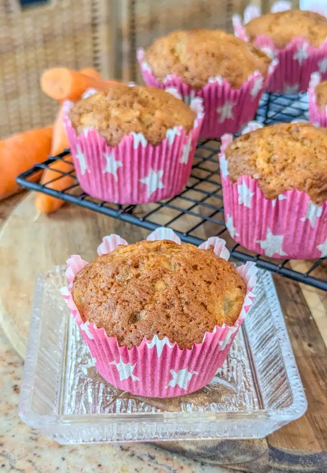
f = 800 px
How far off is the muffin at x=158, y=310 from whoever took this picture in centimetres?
Looks like 31.2 centimetres.
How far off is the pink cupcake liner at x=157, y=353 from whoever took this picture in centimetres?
Looks like 31.0 centimetres.
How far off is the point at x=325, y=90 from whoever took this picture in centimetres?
Looks like 45.2 centimetres.
